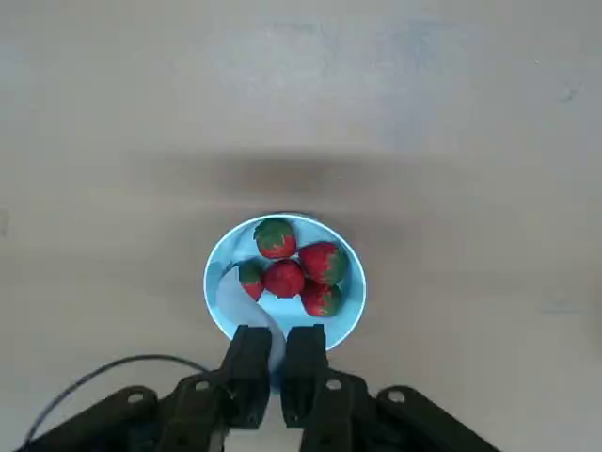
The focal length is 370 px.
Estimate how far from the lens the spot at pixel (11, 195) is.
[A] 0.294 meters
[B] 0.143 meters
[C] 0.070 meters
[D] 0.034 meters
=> A
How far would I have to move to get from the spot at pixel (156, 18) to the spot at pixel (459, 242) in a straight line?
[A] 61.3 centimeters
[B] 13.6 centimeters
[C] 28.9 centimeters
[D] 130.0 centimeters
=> C
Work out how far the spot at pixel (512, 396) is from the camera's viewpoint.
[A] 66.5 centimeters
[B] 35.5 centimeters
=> B
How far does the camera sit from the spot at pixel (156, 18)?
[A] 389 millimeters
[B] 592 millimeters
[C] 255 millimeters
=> C
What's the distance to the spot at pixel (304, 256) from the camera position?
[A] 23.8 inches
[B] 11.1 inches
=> B
